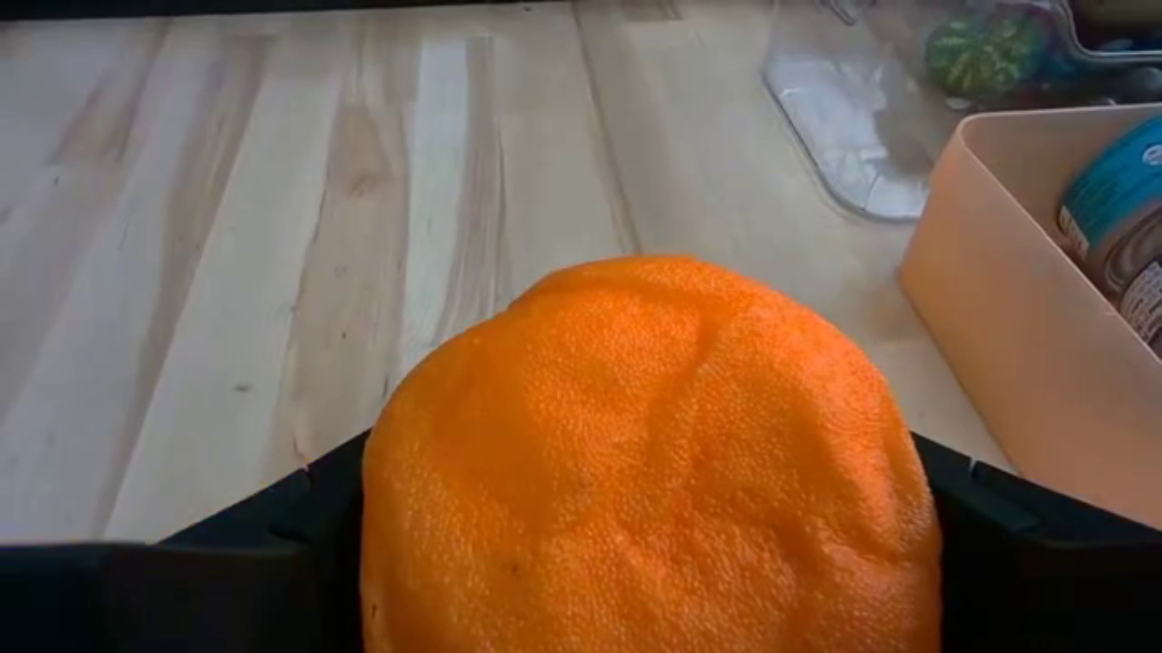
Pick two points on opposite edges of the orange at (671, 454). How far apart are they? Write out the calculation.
Physical size: about 6.3 cm
Opposite edges: (365, 454), (915, 454)
Apparent size = 915 - 365 = 550 px
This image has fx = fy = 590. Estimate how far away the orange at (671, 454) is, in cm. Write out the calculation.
Depth = focal length * physical size / apparent size = 590 * 6.3 / 550 = 6.8 cm
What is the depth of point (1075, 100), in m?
0.289
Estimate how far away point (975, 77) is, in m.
0.318
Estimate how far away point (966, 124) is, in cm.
20.8
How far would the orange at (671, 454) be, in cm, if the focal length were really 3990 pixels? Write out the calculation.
Depth = focal length * physical size / apparent size = 3990 * 6.3 / 550 = 45.7 cm
